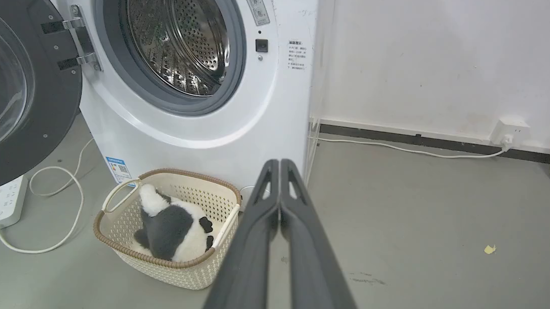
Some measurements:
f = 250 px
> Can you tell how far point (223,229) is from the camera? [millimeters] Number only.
490
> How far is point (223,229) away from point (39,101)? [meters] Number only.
0.458
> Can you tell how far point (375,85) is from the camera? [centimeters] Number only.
91.2
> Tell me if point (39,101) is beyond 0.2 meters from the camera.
Yep.
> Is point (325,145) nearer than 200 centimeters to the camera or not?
Yep.
